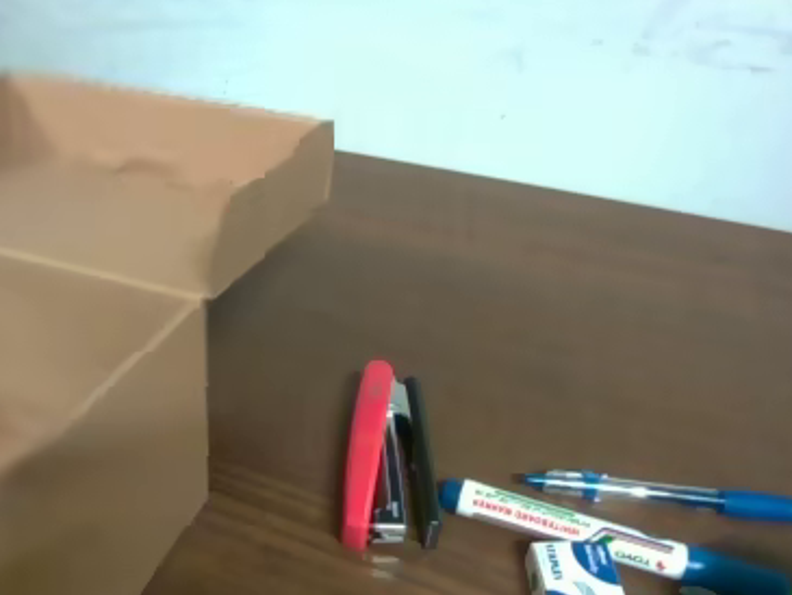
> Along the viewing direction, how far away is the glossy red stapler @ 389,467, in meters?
~0.307 meters
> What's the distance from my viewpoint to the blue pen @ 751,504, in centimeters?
~31.0 centimeters
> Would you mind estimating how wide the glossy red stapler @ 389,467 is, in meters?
~0.037 meters
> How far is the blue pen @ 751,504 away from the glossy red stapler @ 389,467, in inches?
~6.4 inches
